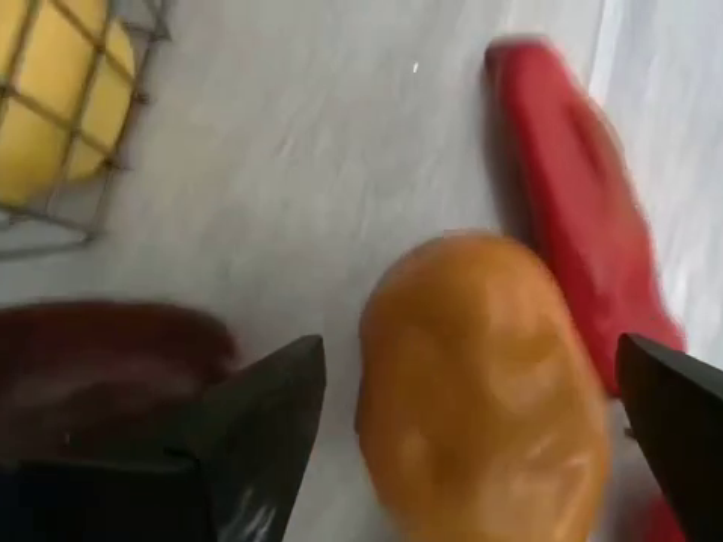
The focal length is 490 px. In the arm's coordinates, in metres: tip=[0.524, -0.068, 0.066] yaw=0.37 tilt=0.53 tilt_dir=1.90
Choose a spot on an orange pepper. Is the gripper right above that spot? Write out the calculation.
Orange pepper: at (480, 393)
Where the gripper would land: (469, 358)
Gap right in the image ≈ 0.002 m
Gap up in the image ≈ -0.007 m
Image right, in the arm's axes = (cos(yaw), sin(yaw)) = (cos(0.37), sin(0.37)) = (0.932, 0.362)
Image up, in the arm's axes = (-sin(yaw), cos(yaw)) = (-0.362, 0.932)
Move = gap right × image right + gap up × image up = 0.002 × (0.932, 0.362) + (-0.007) × (-0.362, 0.932) = (0.004, -0.006) m
New position = tip + move = (0.524, -0.068) + (0.004, -0.006) = (0.528, -0.074) m
Length of the move = √(0.004² + (-0.006)²) = 0.007 m
Lined up (within 0.02 m)? 0.007 < 0.02, so yes
